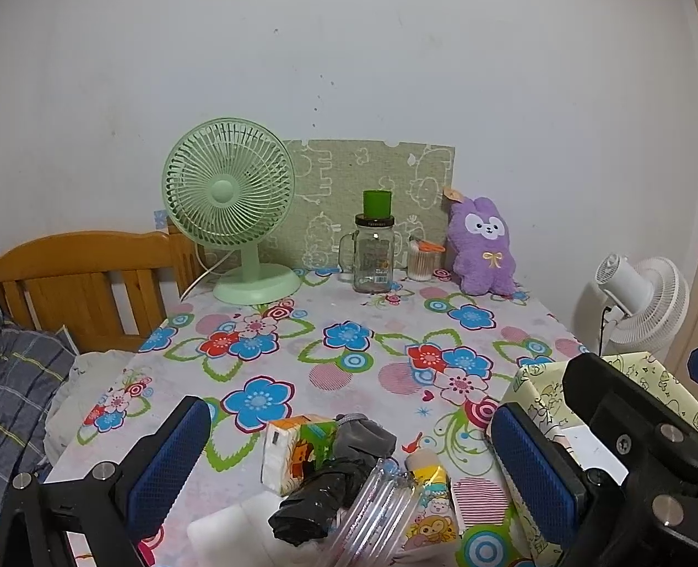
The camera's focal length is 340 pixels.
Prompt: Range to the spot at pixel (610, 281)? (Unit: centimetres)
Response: 63.6 centimetres.

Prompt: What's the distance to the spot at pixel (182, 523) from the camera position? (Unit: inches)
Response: Its depth is about 8.1 inches.

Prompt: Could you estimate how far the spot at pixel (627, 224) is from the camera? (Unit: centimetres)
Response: Its depth is about 73.6 centimetres.

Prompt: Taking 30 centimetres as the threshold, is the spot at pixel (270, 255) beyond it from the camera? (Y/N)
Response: Y

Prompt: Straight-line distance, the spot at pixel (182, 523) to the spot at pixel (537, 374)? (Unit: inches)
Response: About 13.1 inches, straight-line.

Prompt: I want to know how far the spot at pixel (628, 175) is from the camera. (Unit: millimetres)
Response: Somewhere near 682 millimetres.

